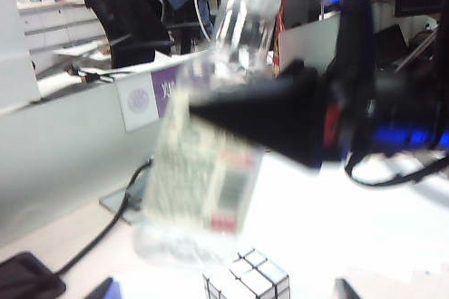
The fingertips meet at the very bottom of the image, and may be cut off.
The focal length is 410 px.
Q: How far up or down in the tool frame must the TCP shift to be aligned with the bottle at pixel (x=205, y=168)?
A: 7.2cm down
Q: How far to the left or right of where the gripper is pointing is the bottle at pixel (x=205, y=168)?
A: 2.9cm left
